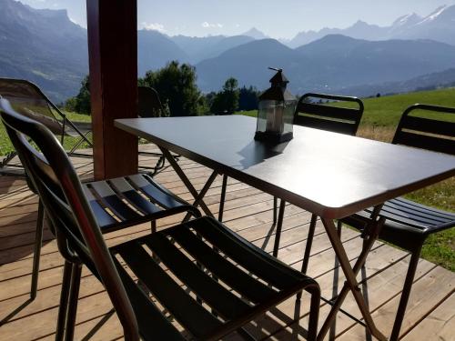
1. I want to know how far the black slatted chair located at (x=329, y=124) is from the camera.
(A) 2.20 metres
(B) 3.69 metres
(A) 2.20 metres
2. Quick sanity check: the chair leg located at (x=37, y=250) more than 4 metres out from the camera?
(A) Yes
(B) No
(B) No
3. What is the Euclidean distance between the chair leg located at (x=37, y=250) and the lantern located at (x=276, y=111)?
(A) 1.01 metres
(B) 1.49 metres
(A) 1.01 metres
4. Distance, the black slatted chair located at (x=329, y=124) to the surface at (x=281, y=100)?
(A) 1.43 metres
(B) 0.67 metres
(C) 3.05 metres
(B) 0.67 metres
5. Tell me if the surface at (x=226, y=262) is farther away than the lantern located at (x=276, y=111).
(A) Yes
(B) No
(B) No
